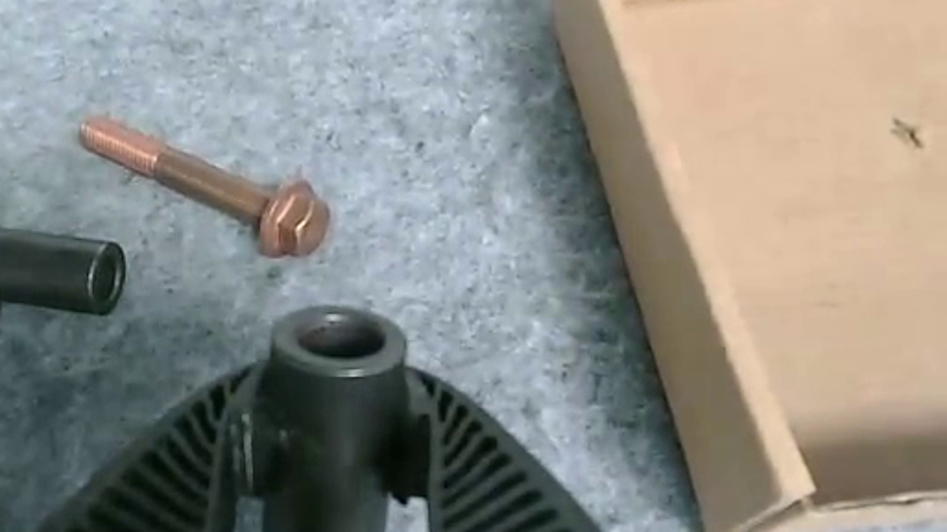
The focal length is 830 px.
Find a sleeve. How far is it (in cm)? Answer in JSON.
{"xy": [323, 479], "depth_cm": 11.1}
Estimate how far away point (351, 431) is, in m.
0.108
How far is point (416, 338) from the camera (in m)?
0.193
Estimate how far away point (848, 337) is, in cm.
18.8
